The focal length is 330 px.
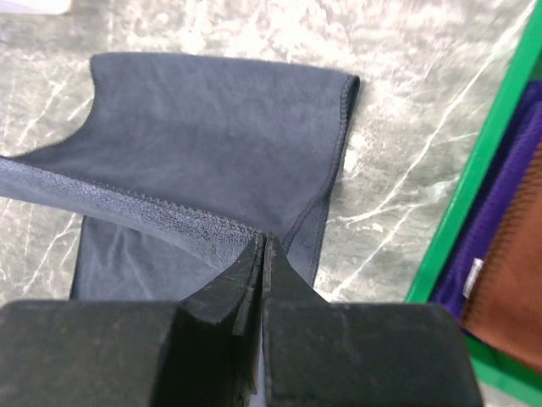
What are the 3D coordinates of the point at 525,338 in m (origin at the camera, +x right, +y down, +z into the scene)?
(0.132, 0.073, 0.175)

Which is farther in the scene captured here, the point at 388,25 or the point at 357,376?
the point at 388,25

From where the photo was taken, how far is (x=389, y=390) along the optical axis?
29 millimetres

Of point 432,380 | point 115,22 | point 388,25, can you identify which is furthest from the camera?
point 115,22

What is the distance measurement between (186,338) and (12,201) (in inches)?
21.79

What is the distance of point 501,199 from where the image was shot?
0.19 m

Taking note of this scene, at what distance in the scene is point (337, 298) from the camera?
29.0 centimetres

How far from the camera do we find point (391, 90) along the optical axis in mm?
270

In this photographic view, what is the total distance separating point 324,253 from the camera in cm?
29.3

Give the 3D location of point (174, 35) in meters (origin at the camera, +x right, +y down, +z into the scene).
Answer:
(-0.109, -0.177, 0.351)

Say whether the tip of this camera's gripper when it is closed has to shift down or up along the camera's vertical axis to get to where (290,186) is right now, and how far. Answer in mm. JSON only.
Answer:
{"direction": "up", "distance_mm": 31}

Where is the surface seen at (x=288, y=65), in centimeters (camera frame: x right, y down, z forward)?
(1.0, -12.2, 29.8)

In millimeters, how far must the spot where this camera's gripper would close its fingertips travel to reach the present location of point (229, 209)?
148

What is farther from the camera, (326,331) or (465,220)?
(465,220)

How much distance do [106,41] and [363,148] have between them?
328mm

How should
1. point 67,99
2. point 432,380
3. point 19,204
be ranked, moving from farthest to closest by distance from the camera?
point 19,204
point 67,99
point 432,380

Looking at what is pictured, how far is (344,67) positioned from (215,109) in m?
0.13

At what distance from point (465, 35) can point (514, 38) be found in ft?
0.11

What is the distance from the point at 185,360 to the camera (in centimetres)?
3.9

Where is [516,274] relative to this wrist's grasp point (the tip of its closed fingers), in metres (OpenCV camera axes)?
(0.136, 0.021, 0.031)

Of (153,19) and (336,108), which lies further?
(153,19)

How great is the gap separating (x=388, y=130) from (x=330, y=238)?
10.3cm

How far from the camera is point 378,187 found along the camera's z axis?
27.6 cm

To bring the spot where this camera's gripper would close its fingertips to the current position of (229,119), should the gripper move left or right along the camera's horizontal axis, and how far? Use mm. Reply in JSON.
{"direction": "left", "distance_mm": 41}

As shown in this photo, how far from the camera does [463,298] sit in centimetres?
20.0

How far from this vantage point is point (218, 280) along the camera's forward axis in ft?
0.31
